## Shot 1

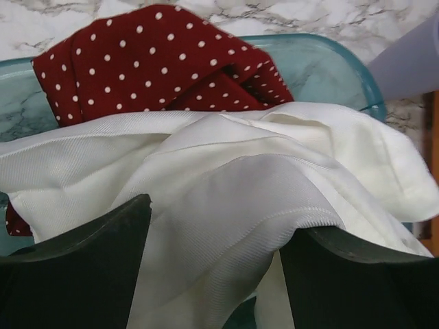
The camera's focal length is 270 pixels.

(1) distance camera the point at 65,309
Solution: about 7.1 centimeters
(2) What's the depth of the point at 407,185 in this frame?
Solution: about 21.1 centimeters
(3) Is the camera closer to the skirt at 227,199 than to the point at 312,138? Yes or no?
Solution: yes
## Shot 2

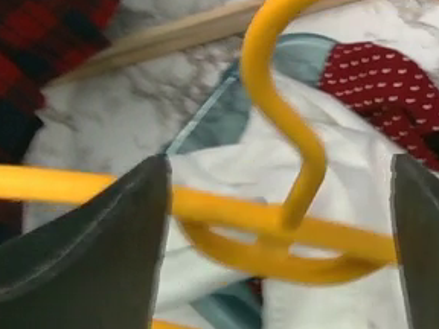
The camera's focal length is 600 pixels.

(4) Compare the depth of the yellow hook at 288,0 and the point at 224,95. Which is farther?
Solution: the point at 224,95
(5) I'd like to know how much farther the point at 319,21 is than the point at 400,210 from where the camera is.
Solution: about 51.2 centimeters
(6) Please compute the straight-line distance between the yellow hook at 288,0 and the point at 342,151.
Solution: about 29.9 centimeters
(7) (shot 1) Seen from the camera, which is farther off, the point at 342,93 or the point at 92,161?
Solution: the point at 342,93
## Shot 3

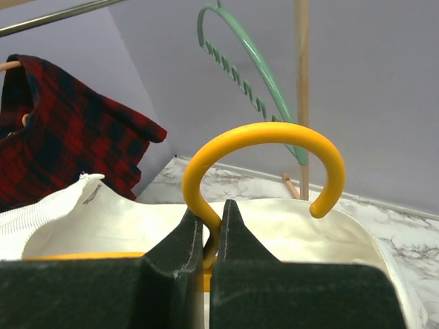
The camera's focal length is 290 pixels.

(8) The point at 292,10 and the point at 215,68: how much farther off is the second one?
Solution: about 18.3 centimeters
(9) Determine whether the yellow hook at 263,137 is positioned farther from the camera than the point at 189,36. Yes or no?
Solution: no
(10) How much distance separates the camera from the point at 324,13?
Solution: about 51.6 centimeters
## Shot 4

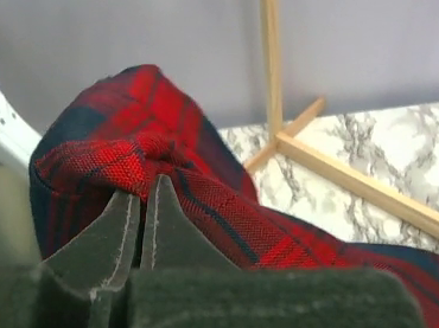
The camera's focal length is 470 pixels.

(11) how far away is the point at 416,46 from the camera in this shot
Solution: about 81.9 centimeters
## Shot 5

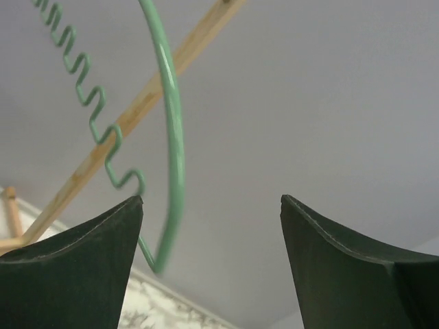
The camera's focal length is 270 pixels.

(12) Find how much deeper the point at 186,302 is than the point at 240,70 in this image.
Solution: about 25.1 centimeters
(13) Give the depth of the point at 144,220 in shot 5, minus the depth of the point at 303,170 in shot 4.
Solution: -20.5 centimeters
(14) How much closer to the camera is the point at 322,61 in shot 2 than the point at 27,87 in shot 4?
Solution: 29.5 centimeters
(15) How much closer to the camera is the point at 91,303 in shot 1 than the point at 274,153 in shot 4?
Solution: 75.2 centimeters
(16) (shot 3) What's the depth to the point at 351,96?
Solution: about 59.2 centimeters
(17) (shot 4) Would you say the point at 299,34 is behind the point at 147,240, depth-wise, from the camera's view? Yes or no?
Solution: yes
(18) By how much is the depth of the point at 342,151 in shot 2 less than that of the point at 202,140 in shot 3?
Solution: 53.3 centimeters
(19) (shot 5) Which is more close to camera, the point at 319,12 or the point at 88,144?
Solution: the point at 319,12
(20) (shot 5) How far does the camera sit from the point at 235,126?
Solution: about 49.9 centimeters
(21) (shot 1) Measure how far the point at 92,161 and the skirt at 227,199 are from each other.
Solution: about 7.9 centimeters
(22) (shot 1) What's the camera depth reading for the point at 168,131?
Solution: about 15.1 centimeters
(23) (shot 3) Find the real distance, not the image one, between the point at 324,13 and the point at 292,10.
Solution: about 6.0 centimeters
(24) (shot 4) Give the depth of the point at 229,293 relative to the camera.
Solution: about 3.5 centimeters
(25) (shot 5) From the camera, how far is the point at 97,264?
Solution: about 9.5 centimeters
